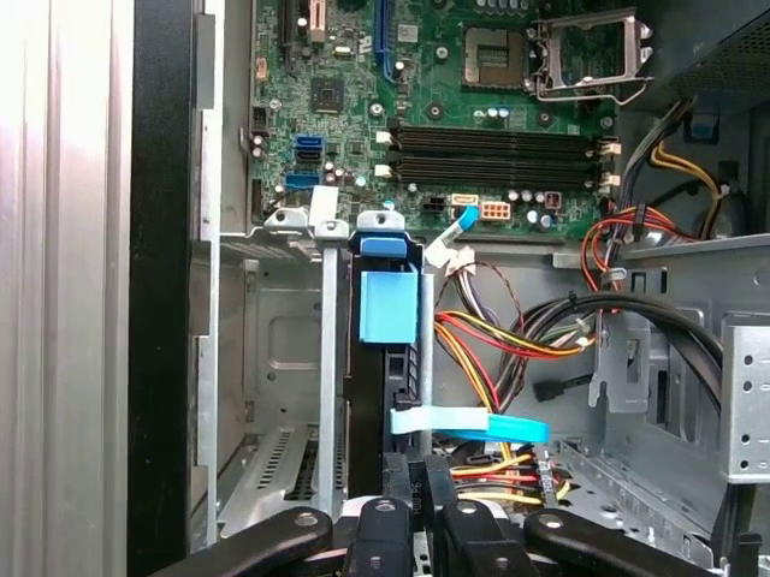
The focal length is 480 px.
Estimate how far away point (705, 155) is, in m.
0.338
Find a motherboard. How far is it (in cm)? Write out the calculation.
Location: (397, 102)
Opposite edges: (250, 120), (614, 120)
Size in the image = 614 - 250 = 364 px
Actual size ~ 24.1 cm
Distance from the camera = focal length * actual size / size in the image = 480 * 24.1 / 364 = 31.8 cm
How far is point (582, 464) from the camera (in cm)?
29.7
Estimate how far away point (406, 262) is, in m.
0.177
